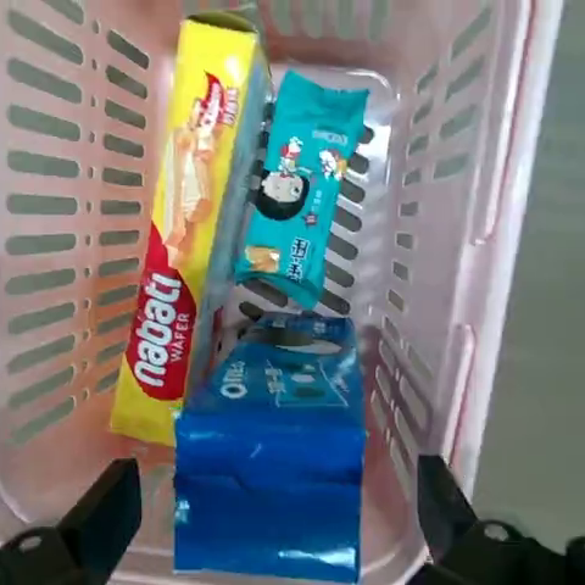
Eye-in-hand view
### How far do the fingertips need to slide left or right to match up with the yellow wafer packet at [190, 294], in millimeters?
46 mm to the left

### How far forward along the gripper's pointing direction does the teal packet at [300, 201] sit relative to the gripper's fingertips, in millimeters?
121 mm

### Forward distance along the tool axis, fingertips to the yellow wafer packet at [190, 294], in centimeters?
6.6 cm

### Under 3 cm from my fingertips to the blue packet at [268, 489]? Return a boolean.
true

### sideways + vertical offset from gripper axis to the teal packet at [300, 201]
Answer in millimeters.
3 mm to the right, then 93 mm up

